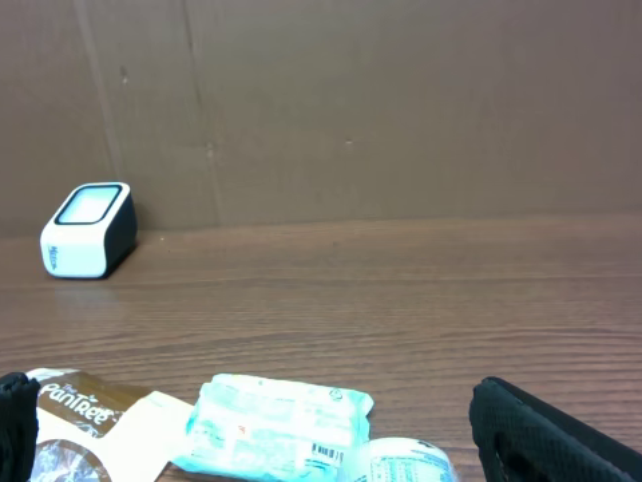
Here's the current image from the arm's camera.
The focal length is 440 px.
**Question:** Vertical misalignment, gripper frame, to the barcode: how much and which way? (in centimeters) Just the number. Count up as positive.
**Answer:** -15.7

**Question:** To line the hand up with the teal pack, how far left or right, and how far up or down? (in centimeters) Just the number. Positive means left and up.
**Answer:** -0.5, -15.8

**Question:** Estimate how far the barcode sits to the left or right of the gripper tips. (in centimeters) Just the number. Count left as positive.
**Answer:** -3.2

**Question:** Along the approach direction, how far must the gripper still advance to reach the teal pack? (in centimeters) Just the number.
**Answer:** 13.3

